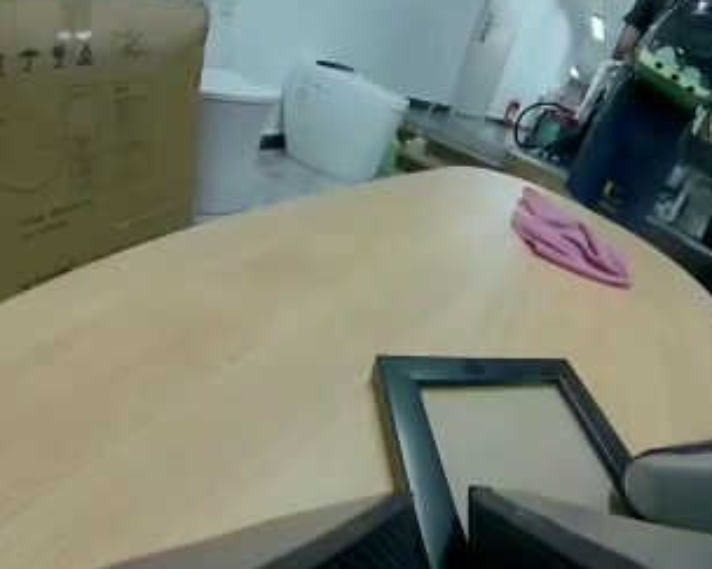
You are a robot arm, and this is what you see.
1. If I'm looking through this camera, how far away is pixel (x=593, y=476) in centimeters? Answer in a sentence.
It's about 10.7 cm away.
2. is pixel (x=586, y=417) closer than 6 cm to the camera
nope
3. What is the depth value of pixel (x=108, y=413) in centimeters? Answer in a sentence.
It's about 11.6 cm away.
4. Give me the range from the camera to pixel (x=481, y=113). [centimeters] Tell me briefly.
Maybe 366.3 cm.
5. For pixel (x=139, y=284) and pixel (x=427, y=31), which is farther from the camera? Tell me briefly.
Pixel (x=427, y=31), I'd say.
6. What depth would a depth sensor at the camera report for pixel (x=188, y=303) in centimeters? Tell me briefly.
Close to 16.9 cm.
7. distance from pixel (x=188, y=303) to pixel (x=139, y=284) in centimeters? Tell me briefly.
Approximately 3.0 cm.
